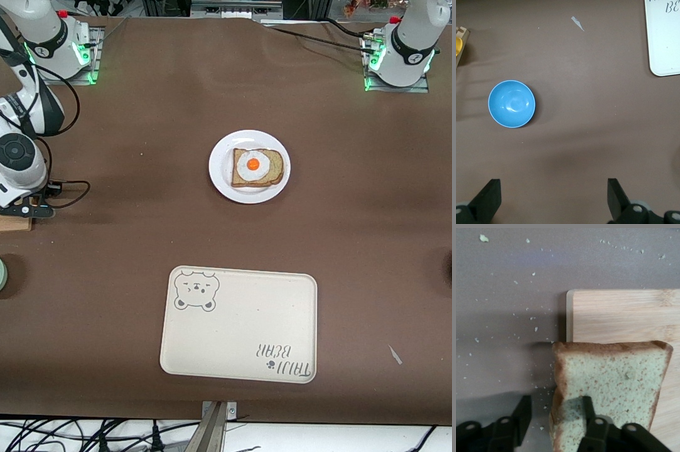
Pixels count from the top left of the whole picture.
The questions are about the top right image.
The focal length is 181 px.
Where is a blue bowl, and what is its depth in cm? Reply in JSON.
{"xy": [512, 103], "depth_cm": 55.1}
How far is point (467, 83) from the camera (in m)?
0.561
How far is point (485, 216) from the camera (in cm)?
12.2
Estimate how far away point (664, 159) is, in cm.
56.3
